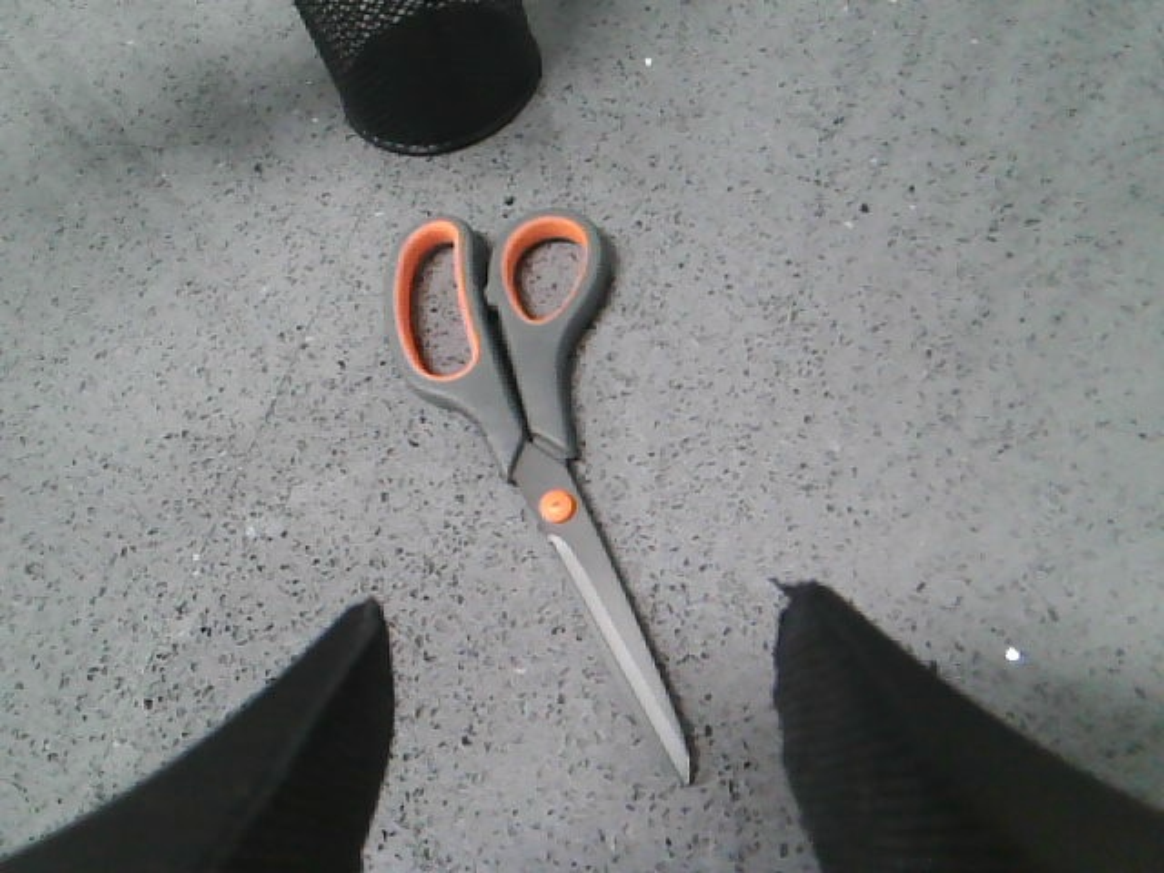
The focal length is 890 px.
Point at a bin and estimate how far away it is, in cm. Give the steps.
Position in the image: (422, 68)
Edge pixels: (331, 78), (541, 78)
Size in the image = 541 - 331 = 210 px
True size ≈ 8.0 cm
Distance from the camera = focal length · true size / size in the image = 890 · 8.0 / 210 = 33.9 cm
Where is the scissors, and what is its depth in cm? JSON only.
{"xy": [526, 439], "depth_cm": 27.1}
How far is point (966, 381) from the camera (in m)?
0.26
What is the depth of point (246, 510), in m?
0.28
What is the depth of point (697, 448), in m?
0.27
